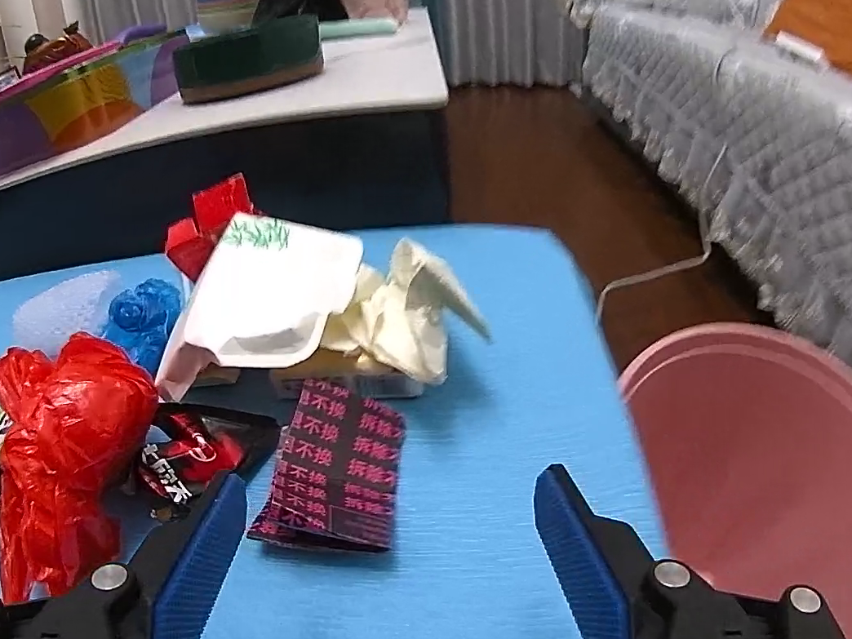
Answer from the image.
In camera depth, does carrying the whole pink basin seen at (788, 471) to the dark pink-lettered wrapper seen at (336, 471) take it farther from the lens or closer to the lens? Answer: closer
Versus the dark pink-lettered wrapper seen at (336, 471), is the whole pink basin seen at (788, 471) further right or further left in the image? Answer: right
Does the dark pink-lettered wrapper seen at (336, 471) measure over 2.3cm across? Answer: yes
